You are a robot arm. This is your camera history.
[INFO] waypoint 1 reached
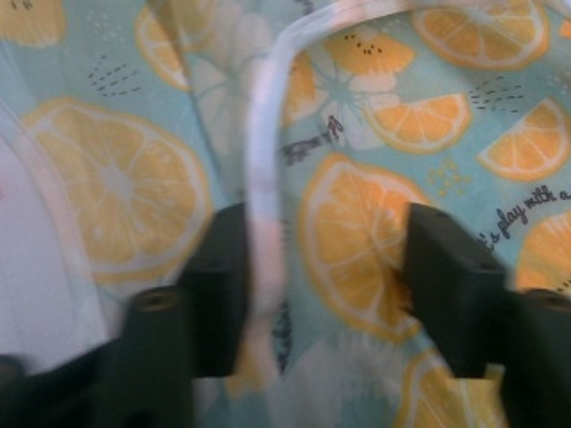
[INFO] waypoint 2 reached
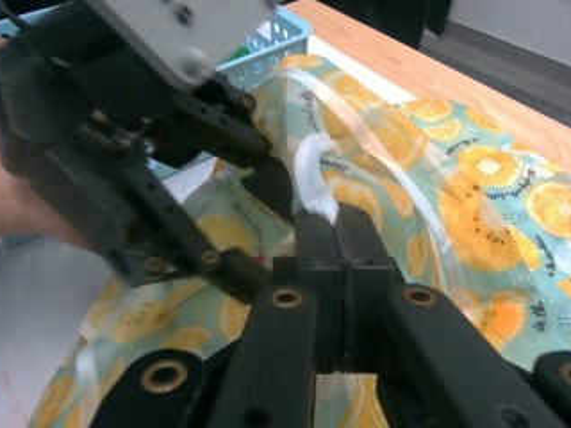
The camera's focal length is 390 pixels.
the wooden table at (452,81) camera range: 427 mm.
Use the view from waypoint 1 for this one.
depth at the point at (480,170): 117 mm.
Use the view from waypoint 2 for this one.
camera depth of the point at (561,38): 1344 mm.
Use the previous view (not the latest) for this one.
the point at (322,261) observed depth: 100 mm.
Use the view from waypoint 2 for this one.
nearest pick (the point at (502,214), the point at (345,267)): The point at (345,267).
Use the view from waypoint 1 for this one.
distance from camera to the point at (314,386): 98 mm.
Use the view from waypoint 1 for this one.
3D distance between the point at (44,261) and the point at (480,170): 132 mm.
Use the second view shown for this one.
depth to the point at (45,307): 262 mm.
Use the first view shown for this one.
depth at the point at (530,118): 123 mm.
